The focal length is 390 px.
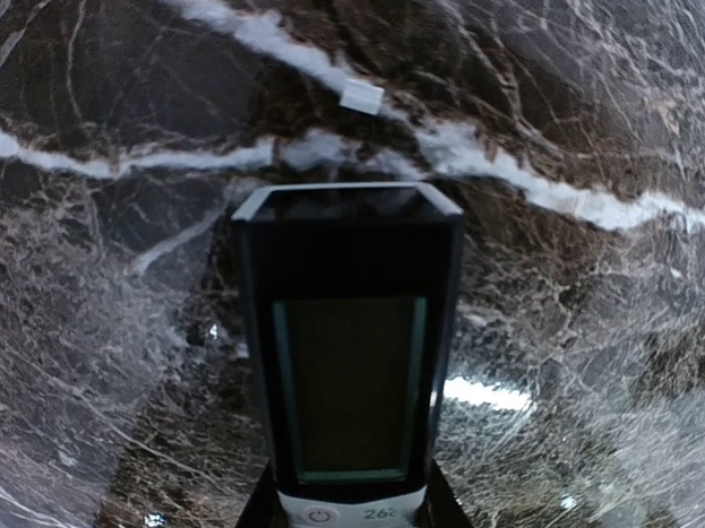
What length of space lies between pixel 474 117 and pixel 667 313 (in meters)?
0.08

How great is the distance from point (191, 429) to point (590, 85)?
0.12 metres

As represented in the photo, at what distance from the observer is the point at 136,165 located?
0.203 feet

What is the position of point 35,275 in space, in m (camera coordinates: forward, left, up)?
(0.068, 0.072, -0.003)

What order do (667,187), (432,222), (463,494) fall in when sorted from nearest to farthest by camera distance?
(432,222)
(667,187)
(463,494)

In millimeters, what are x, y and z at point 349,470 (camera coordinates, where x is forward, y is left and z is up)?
(66, 0, -39)

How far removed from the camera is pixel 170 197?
65 millimetres

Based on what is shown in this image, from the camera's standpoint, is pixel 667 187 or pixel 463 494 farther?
pixel 463 494

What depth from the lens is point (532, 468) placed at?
10.5cm

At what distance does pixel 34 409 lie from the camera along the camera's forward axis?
0.08 m

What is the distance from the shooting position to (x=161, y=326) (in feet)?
0.24

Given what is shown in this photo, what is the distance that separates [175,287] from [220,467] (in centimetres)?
5.6

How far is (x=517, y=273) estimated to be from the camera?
0.08 m

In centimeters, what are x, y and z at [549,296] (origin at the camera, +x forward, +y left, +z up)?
(7.9, -4.4, -0.7)

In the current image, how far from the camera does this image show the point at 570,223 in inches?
2.87

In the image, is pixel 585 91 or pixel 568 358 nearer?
pixel 585 91

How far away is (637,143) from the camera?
6.7cm

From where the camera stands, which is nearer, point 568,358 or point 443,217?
point 443,217

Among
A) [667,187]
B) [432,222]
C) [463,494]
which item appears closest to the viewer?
[432,222]

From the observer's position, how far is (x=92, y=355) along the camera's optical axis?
7.7cm

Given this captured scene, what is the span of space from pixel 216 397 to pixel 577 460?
11.9 cm

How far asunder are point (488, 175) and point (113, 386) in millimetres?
97

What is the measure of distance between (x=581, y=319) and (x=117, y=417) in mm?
121
